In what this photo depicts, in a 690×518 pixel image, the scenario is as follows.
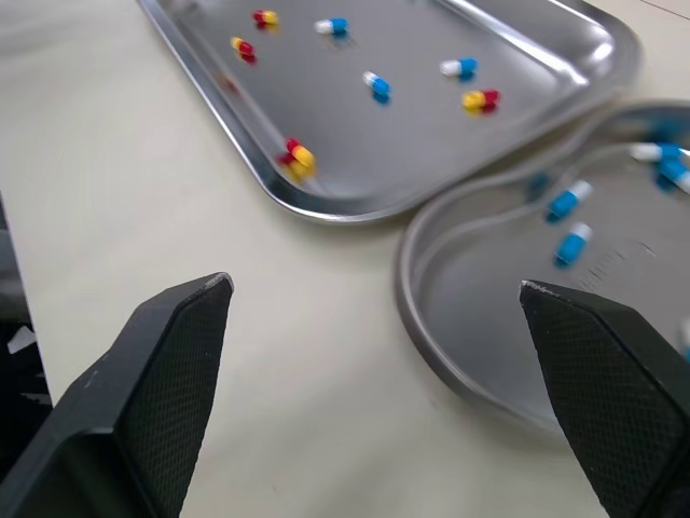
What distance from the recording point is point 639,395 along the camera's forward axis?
6.3cm

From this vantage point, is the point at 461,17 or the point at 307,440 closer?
the point at 307,440

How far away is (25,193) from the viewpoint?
0.774 feet

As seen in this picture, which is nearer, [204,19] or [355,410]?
[355,410]

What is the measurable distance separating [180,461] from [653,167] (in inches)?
8.91

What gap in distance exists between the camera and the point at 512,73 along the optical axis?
245 mm

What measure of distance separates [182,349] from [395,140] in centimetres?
18.1

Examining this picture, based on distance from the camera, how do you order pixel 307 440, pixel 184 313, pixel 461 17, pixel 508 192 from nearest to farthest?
pixel 184 313
pixel 307 440
pixel 508 192
pixel 461 17

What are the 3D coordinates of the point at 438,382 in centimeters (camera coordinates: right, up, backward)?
(3.3, -4.5, -15.4)

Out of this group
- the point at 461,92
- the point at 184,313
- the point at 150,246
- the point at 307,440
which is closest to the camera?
the point at 184,313

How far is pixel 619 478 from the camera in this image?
6.7 centimetres

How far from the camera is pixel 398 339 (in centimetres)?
16.5

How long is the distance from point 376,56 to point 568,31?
11.2 centimetres

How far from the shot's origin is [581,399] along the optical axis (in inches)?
3.05

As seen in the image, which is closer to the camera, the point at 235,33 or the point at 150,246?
the point at 150,246

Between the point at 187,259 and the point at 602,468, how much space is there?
0.178m

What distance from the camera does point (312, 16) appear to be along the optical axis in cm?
30.0

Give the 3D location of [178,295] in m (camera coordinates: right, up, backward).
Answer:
(-0.032, -0.006, -0.079)

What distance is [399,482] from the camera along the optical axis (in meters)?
0.137

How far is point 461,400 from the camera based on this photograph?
0.149m

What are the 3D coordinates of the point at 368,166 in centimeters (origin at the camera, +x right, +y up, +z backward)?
(1.1, 4.8, -21.7)

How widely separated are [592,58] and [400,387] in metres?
0.209

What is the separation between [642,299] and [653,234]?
3.4 cm
